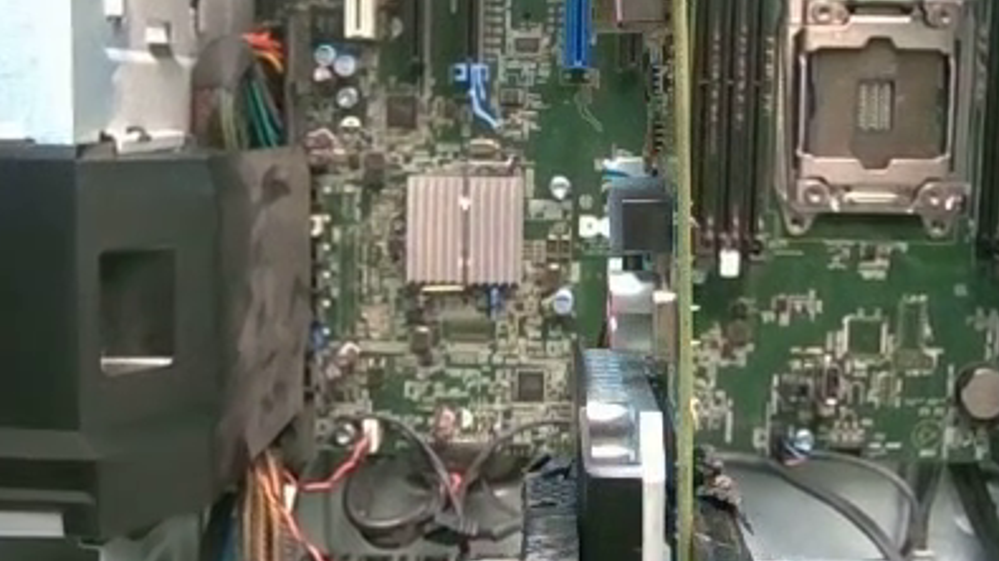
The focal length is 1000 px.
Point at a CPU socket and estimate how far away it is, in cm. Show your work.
Location: (876, 69)
Edge pixels: (783, 99), (968, 105)
Apparent size = √((968 − 783)² + (105 − 99)²) = 185 px
True size ≈ 7.3 cm
Depth = focal length × true size / apparent size = 1000 × 7.3 / 185 = 39.5 cm
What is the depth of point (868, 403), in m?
0.399
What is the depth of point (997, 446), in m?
0.402
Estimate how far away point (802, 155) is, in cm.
38.4
